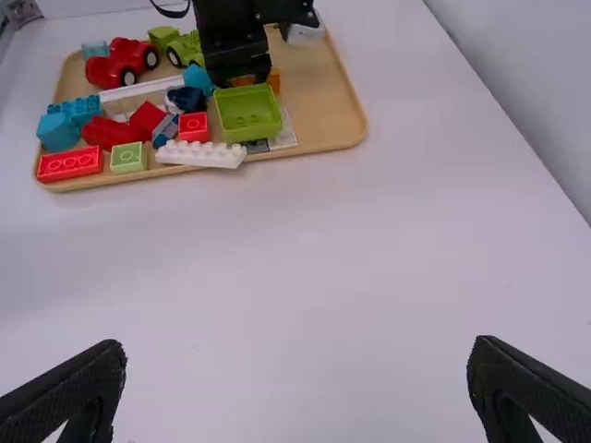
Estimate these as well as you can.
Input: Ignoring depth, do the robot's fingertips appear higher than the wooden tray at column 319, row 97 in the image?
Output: No.
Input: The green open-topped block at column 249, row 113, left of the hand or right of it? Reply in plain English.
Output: With the gripper as reference, the green open-topped block at column 249, row 113 sits to the left.
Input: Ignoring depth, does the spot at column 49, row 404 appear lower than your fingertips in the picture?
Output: Yes.
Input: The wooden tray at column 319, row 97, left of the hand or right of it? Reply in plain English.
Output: With the gripper as reference, the wooden tray at column 319, row 97 sits to the right.
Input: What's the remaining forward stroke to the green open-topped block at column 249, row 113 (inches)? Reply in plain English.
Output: The fingertips would draw level with the green open-topped block at column 249, row 113 after a forward move of 13.9 in.
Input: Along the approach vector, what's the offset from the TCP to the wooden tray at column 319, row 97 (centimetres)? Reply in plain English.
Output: Moving straight along its axis, the tool tip reaches the level of the wooden tray at column 319, row 97 after 42.2 cm.
